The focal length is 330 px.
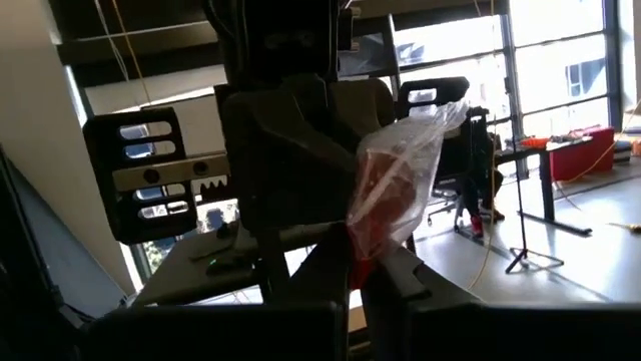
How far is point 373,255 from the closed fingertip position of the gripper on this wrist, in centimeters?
2.9

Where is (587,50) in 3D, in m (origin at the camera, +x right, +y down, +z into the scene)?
(3.423, -1.700, 4.237)

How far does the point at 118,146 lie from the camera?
14.0cm

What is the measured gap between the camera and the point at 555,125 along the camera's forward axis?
170.08 inches

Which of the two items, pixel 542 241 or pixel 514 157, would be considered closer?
pixel 514 157

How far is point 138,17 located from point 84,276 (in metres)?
2.560

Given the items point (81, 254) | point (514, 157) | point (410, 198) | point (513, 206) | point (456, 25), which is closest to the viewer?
point (410, 198)

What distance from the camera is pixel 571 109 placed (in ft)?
14.240

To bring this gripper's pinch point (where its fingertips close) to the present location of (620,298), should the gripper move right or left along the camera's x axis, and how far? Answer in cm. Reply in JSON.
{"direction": "right", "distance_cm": 171.9}

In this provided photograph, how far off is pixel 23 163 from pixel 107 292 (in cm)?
141.2

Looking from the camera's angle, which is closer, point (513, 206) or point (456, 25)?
point (513, 206)

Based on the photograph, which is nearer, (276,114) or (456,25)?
(276,114)

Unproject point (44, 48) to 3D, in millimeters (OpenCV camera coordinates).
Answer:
(-2591, -1204, 2957)

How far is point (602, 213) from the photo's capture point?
2.949 meters

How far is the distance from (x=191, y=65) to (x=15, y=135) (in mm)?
1700

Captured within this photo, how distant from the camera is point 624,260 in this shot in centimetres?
224.1

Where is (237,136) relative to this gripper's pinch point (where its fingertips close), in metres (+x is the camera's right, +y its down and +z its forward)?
(-0.046, -0.036, 0.022)

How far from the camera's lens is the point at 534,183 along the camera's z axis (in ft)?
11.994

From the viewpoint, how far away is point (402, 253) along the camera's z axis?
0.081 m

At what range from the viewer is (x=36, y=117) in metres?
2.974

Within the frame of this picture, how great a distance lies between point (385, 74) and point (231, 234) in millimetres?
2933

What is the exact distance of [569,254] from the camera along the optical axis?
8.054ft

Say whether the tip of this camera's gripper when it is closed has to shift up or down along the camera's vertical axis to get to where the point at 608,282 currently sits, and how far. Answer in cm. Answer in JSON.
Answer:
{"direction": "down", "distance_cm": 63.1}

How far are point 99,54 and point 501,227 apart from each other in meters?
4.337

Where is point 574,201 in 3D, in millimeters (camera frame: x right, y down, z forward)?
(2542, 215, 3314)

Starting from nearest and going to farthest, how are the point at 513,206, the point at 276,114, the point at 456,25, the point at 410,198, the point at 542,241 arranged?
the point at 410,198
the point at 276,114
the point at 542,241
the point at 513,206
the point at 456,25

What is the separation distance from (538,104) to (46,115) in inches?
217.82
